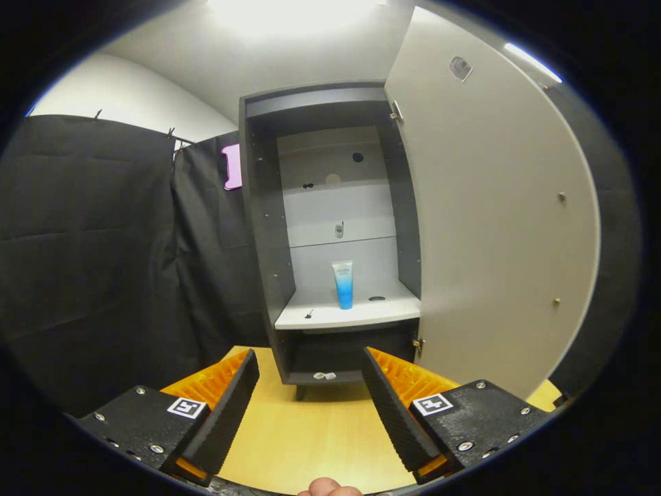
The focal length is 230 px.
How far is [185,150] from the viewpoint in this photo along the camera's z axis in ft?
3.383

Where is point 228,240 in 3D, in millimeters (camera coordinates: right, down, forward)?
(-490, -48, 1009)

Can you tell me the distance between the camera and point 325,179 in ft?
2.318

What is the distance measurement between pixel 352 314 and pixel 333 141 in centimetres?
62.7

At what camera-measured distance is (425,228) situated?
424mm

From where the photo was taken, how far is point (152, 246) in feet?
2.764

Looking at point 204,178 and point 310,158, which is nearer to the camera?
point 310,158

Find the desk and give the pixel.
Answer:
(308, 441)

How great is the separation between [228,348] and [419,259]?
40.87 inches

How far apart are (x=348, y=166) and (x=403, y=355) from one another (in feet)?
2.289

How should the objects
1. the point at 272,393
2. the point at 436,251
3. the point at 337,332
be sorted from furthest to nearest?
1. the point at 337,332
2. the point at 272,393
3. the point at 436,251

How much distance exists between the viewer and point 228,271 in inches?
38.97

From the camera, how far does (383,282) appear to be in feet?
2.352

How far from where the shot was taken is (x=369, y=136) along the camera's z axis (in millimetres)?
691

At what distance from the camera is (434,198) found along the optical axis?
0.365 meters

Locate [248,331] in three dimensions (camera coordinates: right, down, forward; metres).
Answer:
(-0.396, 0.467, 0.977)

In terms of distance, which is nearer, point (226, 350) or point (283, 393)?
point (283, 393)

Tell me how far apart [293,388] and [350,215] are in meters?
0.669
